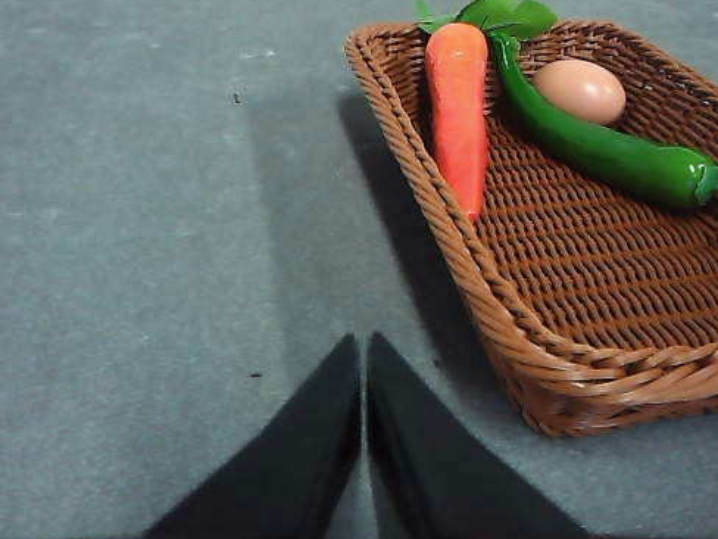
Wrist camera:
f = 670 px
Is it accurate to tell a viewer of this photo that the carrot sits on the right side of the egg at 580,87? No
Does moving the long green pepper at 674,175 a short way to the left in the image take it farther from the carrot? No
